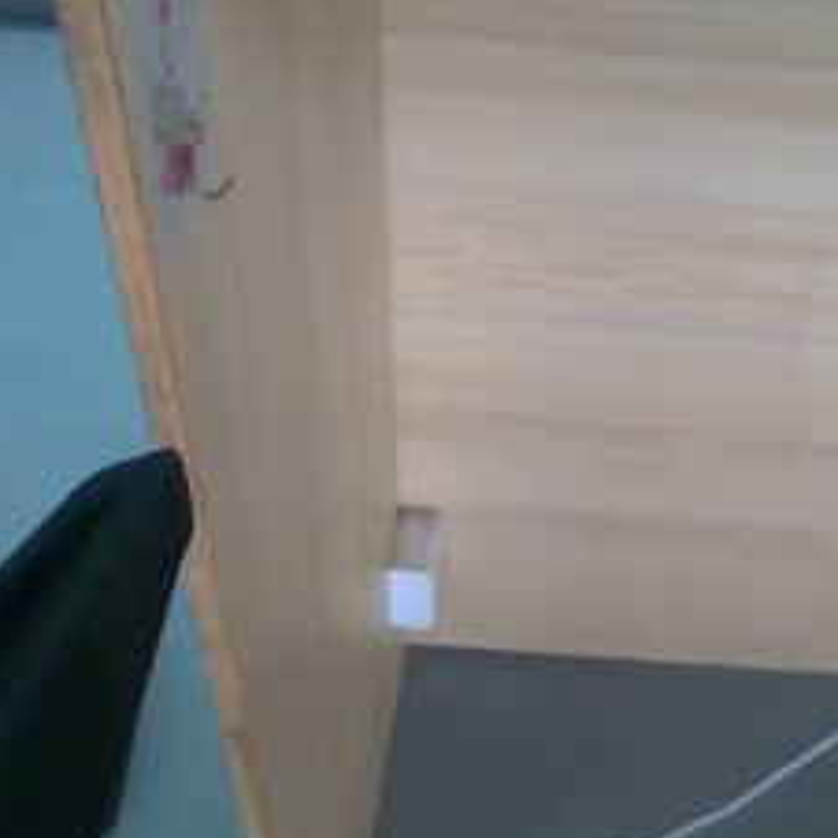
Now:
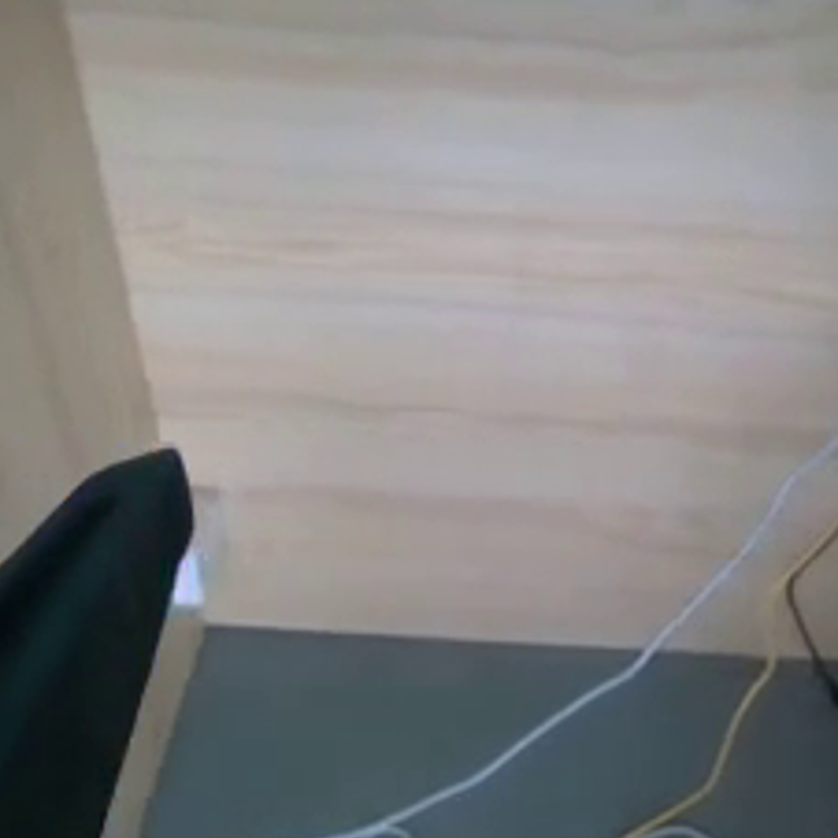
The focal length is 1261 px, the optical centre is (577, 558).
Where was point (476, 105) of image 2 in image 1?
[791, 133]
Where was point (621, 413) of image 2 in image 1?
out of view
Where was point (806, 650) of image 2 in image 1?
out of view
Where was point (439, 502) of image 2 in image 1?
[670, 527]
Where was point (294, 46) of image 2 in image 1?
[617, 70]
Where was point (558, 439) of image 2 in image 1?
[804, 466]
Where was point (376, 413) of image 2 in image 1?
[625, 438]
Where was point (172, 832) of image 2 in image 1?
out of view
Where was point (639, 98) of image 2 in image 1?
out of view
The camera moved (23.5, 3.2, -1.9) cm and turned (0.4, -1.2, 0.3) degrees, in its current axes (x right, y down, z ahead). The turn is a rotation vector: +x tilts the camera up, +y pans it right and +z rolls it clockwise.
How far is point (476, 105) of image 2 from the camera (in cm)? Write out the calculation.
Match in image 1: (791, 133)
Lens distortion: small
Corrected for the turn = (791, 133) rotated by (-0.4, 1.2, -0.3) degrees = (816, 140)
Shift in x = 816 - 476 = 340 px
Pixels from centre = 816 - 577 = 239 px
Depth = (focal length * move right - pixels from centre * move ahead) / shift = (1261 * 23.5 - 239 * (-1.9)) / 340 = (29633.5 - (-454.1)) / 340 = 30087.6 / 340 = 88.5 cm
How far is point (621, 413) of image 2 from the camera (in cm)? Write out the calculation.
Match in image 1: out of view, so can't triangulate
Estimated depth: about 108.2 cm
